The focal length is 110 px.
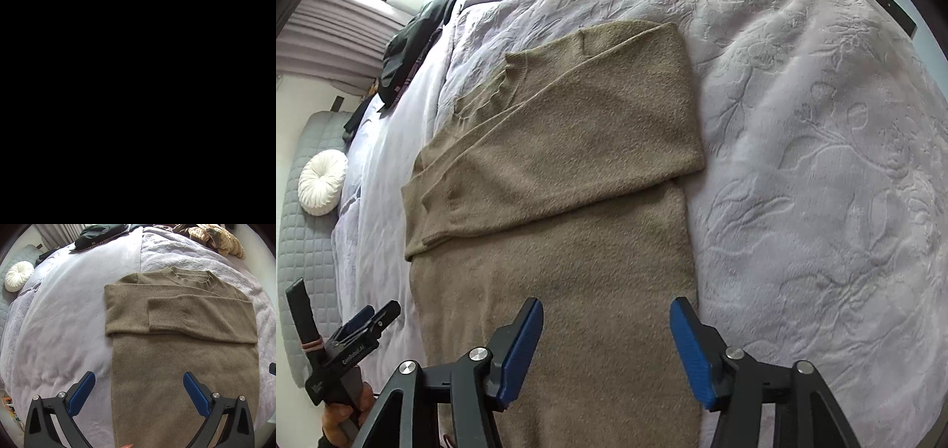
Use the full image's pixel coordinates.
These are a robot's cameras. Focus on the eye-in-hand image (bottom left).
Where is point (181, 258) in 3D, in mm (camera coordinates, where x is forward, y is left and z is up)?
(264, -148, 284)

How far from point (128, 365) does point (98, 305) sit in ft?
0.577

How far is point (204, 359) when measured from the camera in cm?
18.8

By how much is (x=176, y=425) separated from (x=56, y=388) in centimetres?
29.8

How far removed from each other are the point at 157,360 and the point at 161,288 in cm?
17.5

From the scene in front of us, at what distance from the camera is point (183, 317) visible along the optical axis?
21.2 cm

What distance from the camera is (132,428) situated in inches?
6.37

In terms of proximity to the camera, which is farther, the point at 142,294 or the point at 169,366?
the point at 142,294

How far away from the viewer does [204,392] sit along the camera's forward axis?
67 millimetres

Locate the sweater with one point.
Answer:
[181, 361]

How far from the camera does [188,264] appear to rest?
0.259 m

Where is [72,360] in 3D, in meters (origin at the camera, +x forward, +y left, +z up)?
(0.215, 0.158, -0.046)

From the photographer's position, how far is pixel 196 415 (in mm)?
155

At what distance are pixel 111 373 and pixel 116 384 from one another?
0.026 m

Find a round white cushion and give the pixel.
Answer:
[18, 275]

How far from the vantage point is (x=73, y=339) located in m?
0.231

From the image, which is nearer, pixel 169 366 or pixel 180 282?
pixel 169 366

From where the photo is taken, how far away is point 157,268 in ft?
0.892

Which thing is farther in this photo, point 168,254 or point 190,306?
point 168,254

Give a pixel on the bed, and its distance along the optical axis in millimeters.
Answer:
(68, 327), 240 millimeters
